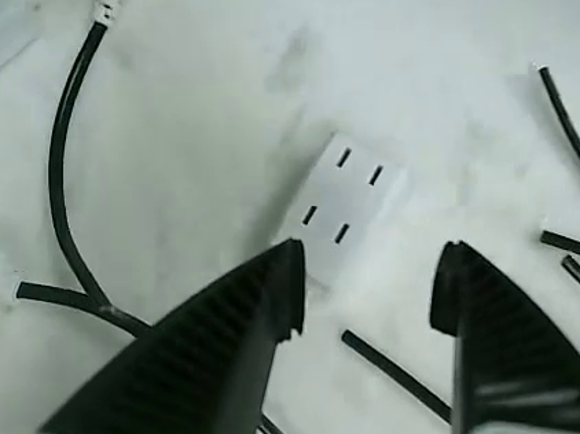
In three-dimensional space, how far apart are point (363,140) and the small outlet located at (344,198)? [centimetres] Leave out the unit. 2.7
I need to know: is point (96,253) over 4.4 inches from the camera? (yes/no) Yes.
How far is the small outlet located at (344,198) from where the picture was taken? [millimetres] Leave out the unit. 220
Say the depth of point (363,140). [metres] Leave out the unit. 0.234
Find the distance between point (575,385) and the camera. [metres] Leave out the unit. 0.091
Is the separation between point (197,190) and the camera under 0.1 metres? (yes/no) No.
